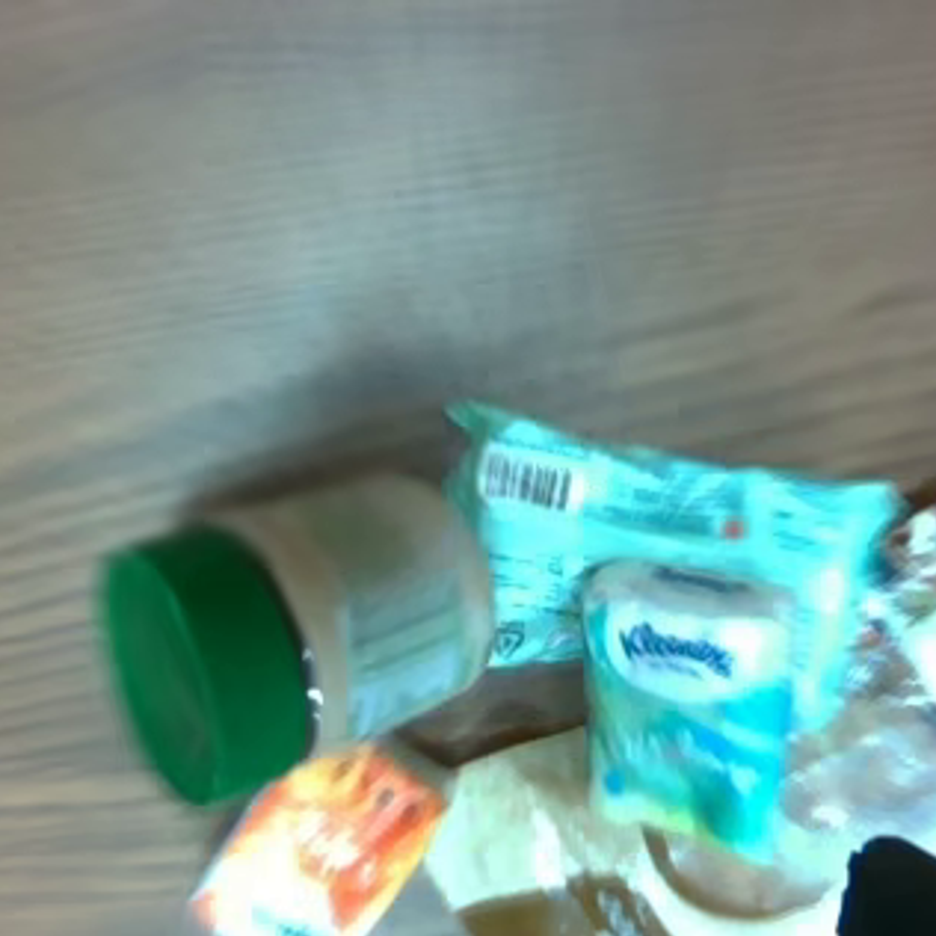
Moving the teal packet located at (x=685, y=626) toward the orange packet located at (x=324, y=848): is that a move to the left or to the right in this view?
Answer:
left
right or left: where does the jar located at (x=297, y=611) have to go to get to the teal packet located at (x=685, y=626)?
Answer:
right
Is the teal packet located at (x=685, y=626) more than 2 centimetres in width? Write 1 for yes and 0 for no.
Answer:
1
